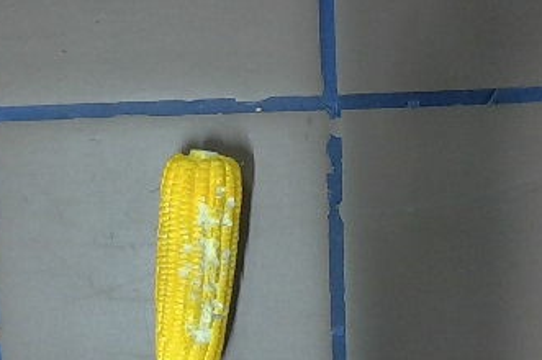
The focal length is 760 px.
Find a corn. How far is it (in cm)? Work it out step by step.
Position in the image: (200, 207)
Edge pixels: (155, 286), (232, 291)
Apparent size = sqrt((232 - 155)^2 + (291 - 286)^2) = 77 px
Actual size ≈ 4.8 cm
Distance from the camera = focal length * actual size / apparent size = 760 * 4.8 / 77 = 47.4 cm
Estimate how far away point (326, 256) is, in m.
0.504
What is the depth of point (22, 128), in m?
0.500
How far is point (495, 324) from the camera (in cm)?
50.6
